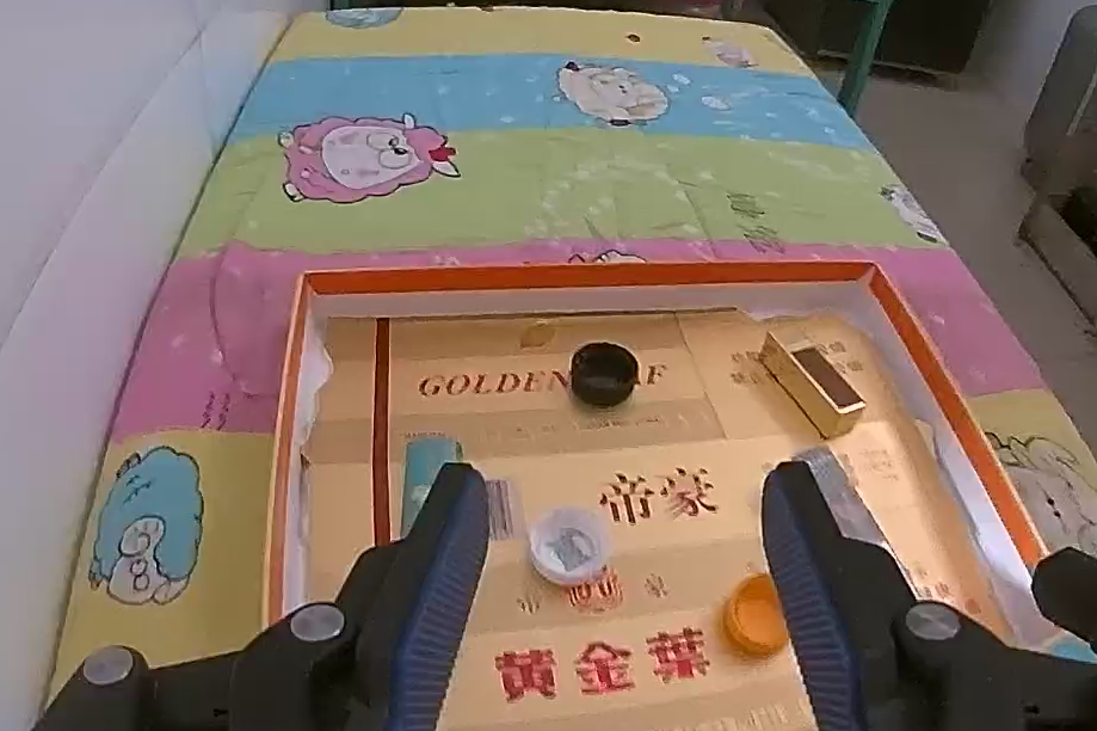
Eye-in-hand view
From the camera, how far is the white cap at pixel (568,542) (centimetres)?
Roughly 26.2 centimetres.
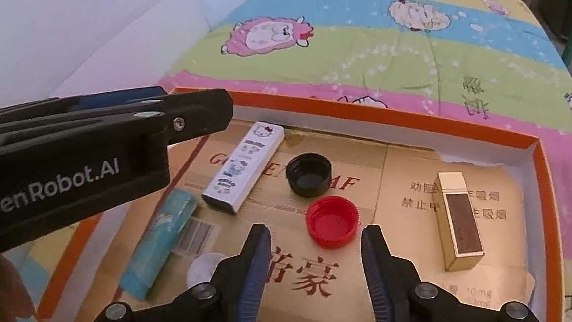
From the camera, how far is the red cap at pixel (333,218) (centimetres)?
Roughly 18.1 centimetres.
